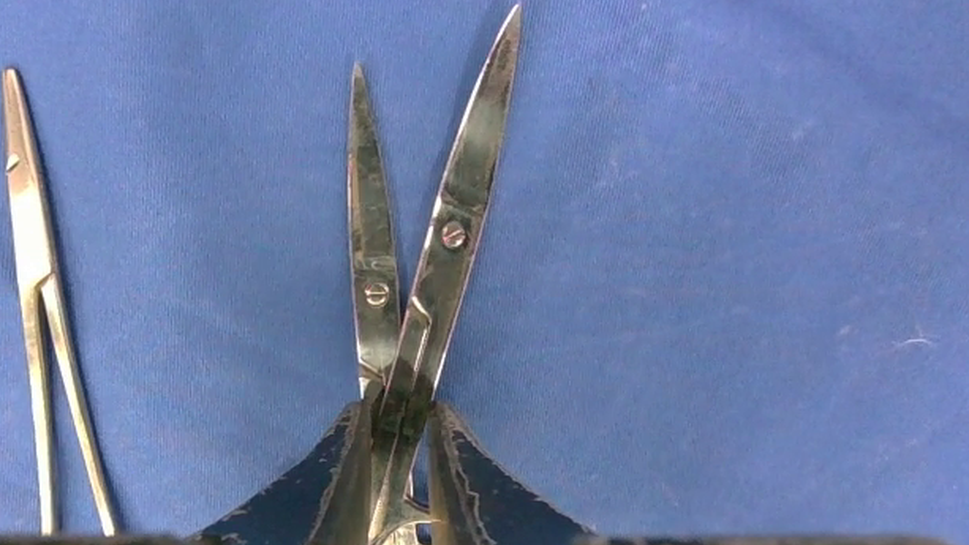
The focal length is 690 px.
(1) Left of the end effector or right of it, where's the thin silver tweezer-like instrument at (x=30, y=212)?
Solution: left
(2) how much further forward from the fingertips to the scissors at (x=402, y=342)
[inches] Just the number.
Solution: 0.4
